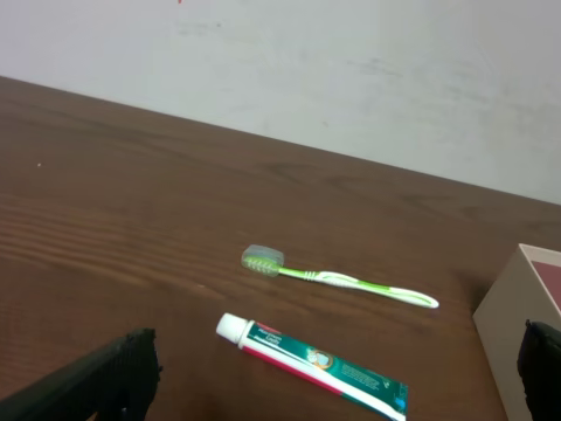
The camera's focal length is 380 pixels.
- Which way should I jog the tool to line it up with the white-and-green toothpaste tube at (311, 365), left or right?
- left
- In the direction the fingers point, how far is the white-and-green toothpaste tube at (311, 365) ahead of the jaws? [m]
- approx. 0.119 m
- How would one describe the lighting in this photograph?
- The lighting is fairly dim, with the lower part of the scene appearing darker than the wall.
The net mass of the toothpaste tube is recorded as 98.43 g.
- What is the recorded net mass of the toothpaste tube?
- 98.43 g
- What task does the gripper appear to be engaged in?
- Possibly picking up toothbrushing items
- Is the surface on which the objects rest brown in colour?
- Yes, it is brown.
